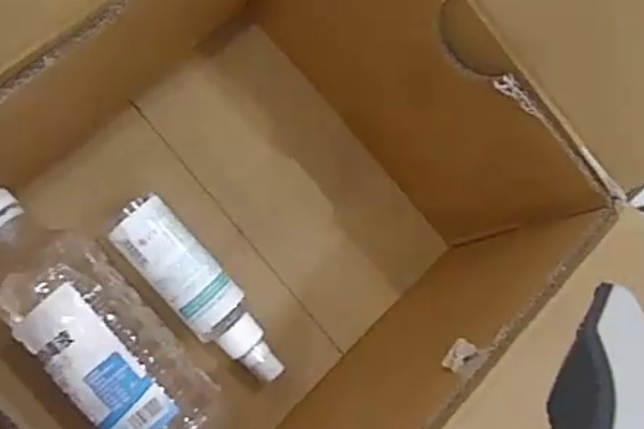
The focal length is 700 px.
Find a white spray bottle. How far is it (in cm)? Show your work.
Pixel: (189, 284)
Endpoints: (124, 208), (278, 377)
Apparent size = √((278 - 124)² + (377 - 208)²) = 229 px
Real size ≈ 13.9 cm
Depth = focal length × real size / apparent size = 700 × 13.9 / 229 = 42.5 cm
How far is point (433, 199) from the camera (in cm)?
48.3
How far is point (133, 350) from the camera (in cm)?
37.3
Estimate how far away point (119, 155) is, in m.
0.451
